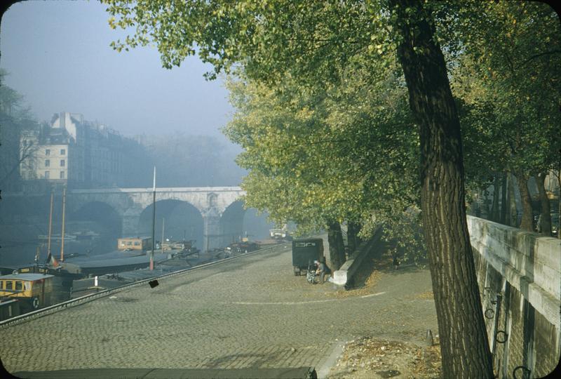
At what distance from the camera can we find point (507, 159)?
643 inches

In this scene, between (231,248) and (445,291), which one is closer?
(445,291)

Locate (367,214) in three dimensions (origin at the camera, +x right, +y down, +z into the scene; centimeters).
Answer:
(276, 79, 1525)

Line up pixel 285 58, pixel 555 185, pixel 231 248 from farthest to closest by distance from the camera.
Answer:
pixel 231 248, pixel 555 185, pixel 285 58

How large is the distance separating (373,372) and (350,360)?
1217mm

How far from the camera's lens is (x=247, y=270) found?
3888 centimetres

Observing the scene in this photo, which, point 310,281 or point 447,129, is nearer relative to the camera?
point 447,129

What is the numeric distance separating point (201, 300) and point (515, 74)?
1870 centimetres

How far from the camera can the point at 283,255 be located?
51.8 meters

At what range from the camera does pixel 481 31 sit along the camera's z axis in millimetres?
11906

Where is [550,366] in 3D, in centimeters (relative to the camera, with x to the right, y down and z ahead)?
(373, 244, 668)

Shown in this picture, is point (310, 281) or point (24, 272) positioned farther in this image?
point (24, 272)

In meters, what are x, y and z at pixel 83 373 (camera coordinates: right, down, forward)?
(-2.86, 2.67, 6.98)

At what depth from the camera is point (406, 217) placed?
27359mm

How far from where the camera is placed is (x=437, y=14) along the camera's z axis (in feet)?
35.5

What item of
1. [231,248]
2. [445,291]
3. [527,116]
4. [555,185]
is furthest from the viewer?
[231,248]

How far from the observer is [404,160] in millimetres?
12961

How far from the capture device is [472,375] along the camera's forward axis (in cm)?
755

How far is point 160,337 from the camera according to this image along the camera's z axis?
1772cm

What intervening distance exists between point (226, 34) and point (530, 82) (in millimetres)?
9005

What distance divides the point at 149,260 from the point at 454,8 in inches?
1777

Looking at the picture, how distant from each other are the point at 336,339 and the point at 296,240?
1722cm

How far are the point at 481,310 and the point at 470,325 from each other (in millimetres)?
372
